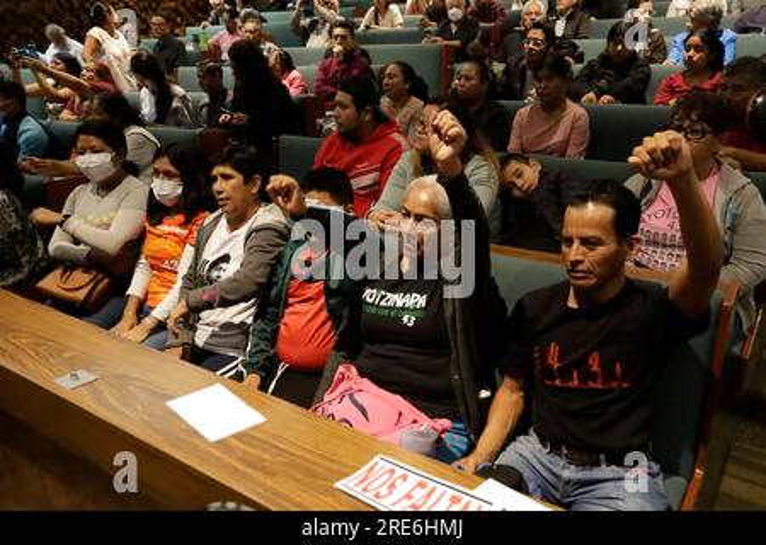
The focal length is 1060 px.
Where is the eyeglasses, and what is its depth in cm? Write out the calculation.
Pixel: (691, 130)
Edge pixels: (669, 126), (712, 133)
Size in pixels = sqrt((712 - 669)**2 + (133 - 126)**2) = 44 px
Physical size ~ 13.1 cm
Distance from the camera = focal length * physical size / size in pixels = 1060 * 13.1 / 44 = 315.6 cm
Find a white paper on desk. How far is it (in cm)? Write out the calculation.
Pixel: (215, 413)
Edge pixels: (167, 402), (264, 421)
Size in pixels = sqrt((264 - 167)**2 + (421 - 402)**2) = 99 px
Physical size ~ 23.8 cm
Distance from the camera = focal length * physical size / size in pixels = 1060 * 23.8 / 99 = 254.8 cm
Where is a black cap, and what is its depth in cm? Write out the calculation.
Pixel: (363, 92)
Edge pixels: (342, 79), (385, 116)
Size in pixels = sqrt((385 - 342)**2 + (116 - 79)**2) = 57 px
Physical size ~ 23.0 cm
Distance from the camera = focal length * physical size / size in pixels = 1060 * 23.0 / 57 = 427.7 cm
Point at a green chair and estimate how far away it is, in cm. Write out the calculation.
Pixel: (673, 384)
Edge pixels: (499, 247), (707, 441)
Size in pixels = sqrt((707 - 499)**2 + (441 - 247)**2) = 284 px
Physical size ~ 73.2 cm
Distance from the camera = focal length * physical size / size in pixels = 1060 * 73.2 / 284 = 273.2 cm
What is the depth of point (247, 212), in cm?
357.9
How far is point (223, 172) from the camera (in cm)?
353.4
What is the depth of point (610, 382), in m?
2.658
